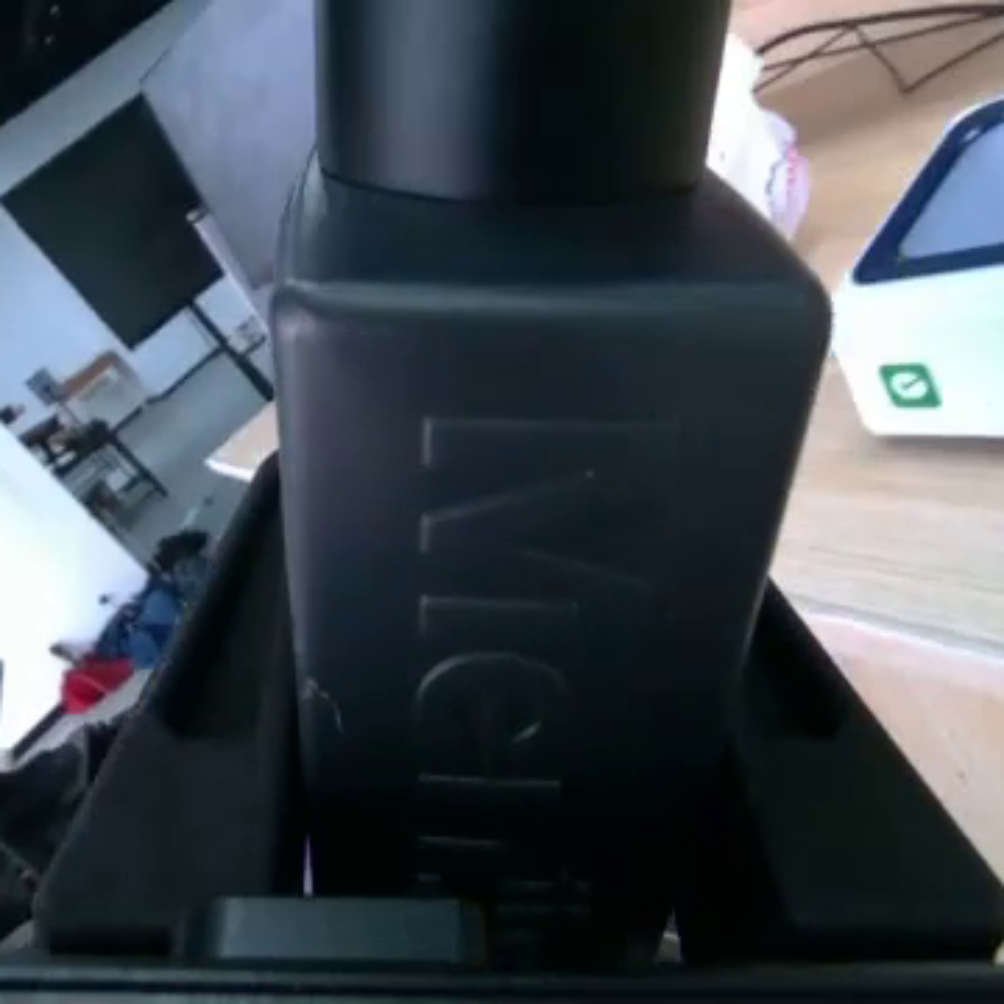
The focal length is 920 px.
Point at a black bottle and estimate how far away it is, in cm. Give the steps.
Position in the image: (553, 316)
Endpoints: (283, 468), (793, 468)
Size in the image = 793 - 283 = 510 px
Real size ≈ 3.4 cm
Distance from the camera = focal length × real size / size in the image = 920 × 3.4 / 510 = 6.1 cm
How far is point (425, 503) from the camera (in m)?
0.063
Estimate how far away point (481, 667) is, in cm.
7.0
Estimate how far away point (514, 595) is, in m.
0.067
